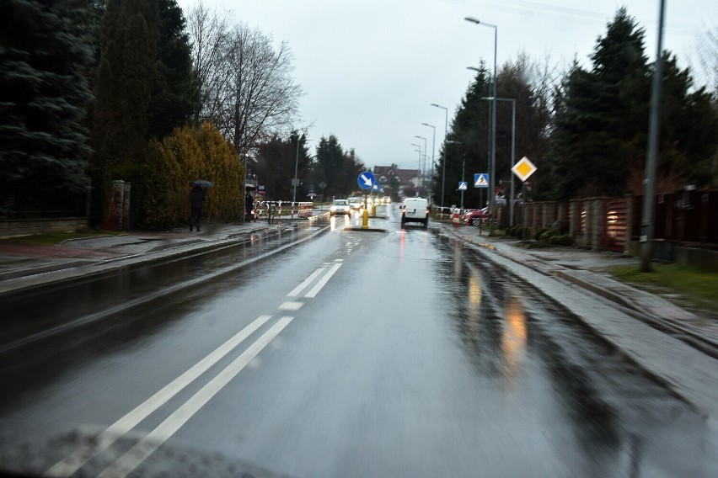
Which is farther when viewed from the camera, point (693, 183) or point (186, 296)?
point (693, 183)

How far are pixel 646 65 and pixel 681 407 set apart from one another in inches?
1176

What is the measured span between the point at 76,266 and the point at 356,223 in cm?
3082

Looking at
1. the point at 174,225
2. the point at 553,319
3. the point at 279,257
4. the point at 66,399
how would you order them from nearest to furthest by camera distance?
1. the point at 66,399
2. the point at 553,319
3. the point at 279,257
4. the point at 174,225

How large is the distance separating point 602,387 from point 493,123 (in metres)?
29.6

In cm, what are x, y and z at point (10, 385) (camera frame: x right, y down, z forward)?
(-267, 112, 527)

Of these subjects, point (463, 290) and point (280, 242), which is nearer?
point (463, 290)

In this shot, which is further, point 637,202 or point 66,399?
point 637,202

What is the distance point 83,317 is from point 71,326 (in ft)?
1.96

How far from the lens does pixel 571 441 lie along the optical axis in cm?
438

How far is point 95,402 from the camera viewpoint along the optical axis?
4.86 meters

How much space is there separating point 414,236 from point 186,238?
37.3 ft

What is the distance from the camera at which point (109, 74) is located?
95.8ft

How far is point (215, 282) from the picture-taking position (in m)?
12.2

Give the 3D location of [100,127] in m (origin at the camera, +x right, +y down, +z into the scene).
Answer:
(-11.09, -4.79, 29.50)

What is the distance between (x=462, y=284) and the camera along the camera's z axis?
13039mm

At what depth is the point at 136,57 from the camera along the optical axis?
29.1 meters

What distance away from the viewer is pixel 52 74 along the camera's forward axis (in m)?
18.1

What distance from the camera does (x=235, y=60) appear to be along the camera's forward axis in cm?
4503

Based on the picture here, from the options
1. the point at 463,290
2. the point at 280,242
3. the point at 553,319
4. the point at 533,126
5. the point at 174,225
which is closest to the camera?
the point at 553,319

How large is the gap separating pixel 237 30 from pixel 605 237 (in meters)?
32.3

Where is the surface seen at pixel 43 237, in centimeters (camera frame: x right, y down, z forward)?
(-901, -4, 1962)

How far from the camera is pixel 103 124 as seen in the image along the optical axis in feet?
96.5
